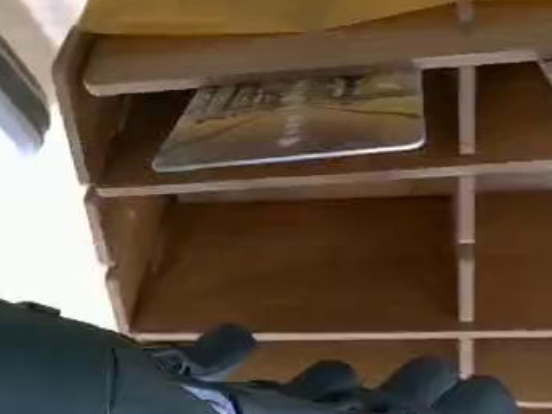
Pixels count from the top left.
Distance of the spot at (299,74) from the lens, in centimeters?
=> 16.4
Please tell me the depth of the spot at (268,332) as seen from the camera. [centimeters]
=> 20.0
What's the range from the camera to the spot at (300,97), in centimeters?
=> 15.6
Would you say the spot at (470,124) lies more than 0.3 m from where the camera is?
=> No.
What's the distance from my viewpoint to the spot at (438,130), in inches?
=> 6.9
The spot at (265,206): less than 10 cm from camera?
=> No.
